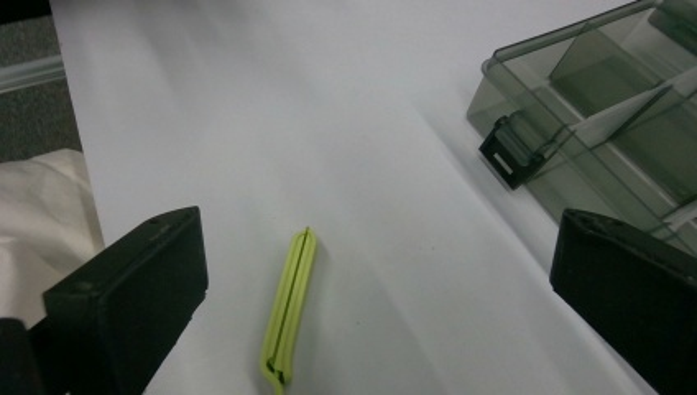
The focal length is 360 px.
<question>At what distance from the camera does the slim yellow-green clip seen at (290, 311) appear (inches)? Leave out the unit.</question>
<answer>5.1</answer>
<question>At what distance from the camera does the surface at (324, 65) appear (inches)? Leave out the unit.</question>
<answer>8.3</answer>
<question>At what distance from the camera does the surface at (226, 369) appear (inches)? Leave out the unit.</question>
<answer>5.1</answer>
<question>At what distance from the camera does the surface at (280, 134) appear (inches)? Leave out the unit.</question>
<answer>7.2</answer>
